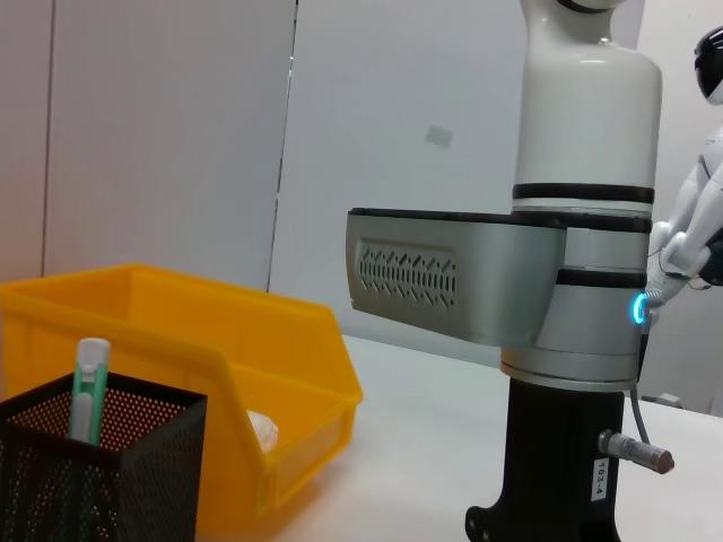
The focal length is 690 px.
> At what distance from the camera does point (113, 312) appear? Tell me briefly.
Estimated at 21.3 inches.
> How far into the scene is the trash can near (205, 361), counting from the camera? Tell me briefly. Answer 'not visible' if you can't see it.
15.1 inches, roughly.
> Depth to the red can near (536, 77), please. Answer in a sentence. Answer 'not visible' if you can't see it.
not visible
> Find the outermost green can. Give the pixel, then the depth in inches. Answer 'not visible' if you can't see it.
not visible
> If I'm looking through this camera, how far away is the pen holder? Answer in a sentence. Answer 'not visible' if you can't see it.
I'd say 10.9 inches.
